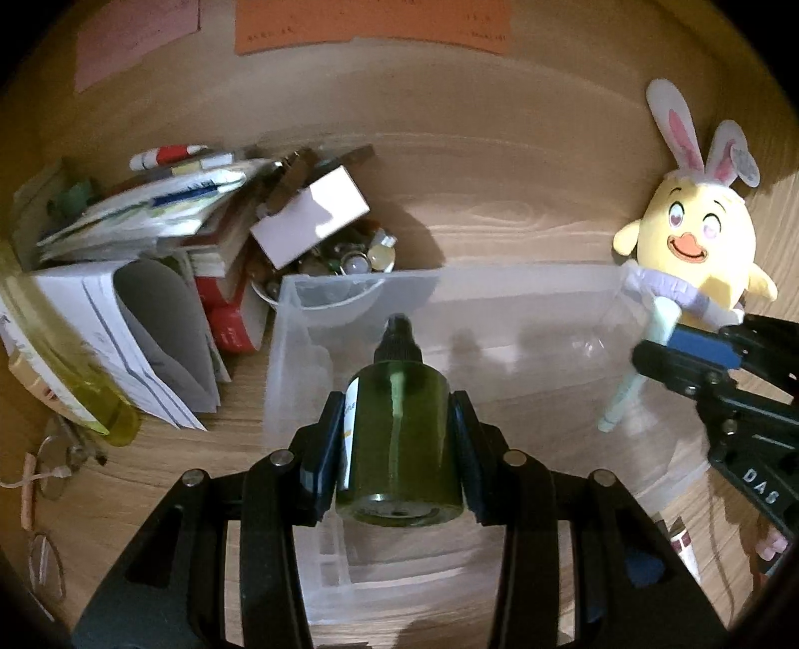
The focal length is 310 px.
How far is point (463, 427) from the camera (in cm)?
9.1
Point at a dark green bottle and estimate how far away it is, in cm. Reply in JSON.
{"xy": [398, 479], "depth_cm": 7.4}
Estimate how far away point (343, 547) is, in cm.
13.0
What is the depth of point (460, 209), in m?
0.26
